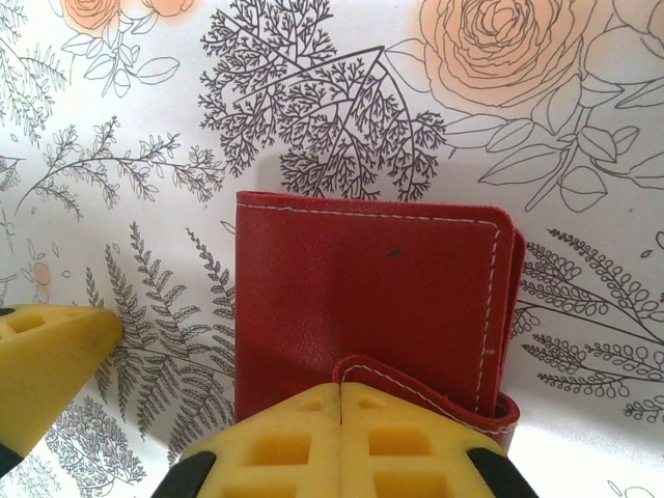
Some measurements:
does the point at (198, 422) sit further than 30 centimeters away from the lens
Reply YES or NO.
=> NO.
does the point at (423, 137) sit further than 20 centimeters away from the lens
Reply YES or NO.
=> NO.
does the point at (435, 438) sit further than 3 centimeters away from the lens
Reply YES or NO.
=> YES.
does the point at (474, 362) sit further than 20 centimeters away from the lens
Reply YES or NO.
=> NO.
does the point at (364, 51) sit further than 4 centimeters away from the lens
Reply YES or NO.
=> YES.
